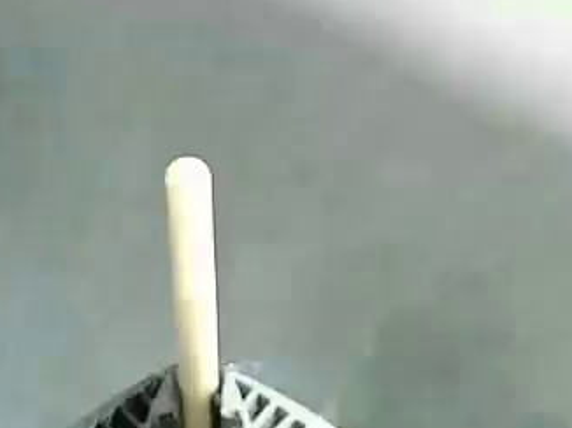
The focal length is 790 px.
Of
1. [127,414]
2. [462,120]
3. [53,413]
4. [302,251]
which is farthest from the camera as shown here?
[462,120]

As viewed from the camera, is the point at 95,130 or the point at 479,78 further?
the point at 479,78

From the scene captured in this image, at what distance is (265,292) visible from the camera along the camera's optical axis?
32.8 cm

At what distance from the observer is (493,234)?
35.5 cm

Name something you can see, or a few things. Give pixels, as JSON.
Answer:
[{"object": "single chopstick", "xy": [192, 246]}]

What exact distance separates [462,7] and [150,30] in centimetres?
14.2

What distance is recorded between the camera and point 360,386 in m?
0.32

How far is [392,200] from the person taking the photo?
35.5cm

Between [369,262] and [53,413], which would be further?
[369,262]

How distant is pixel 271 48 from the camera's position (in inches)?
14.92

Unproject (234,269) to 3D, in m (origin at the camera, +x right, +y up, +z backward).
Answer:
(-0.022, -0.023, -0.331)

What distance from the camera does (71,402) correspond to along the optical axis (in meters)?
0.30

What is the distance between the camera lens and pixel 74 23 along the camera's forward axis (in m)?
0.37

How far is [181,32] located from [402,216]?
13.4 centimetres

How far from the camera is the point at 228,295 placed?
0.33m

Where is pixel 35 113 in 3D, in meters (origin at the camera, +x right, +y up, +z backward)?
(-0.110, 0.044, -0.347)

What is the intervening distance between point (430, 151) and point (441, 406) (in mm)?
117

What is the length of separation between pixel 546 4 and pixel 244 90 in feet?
0.43
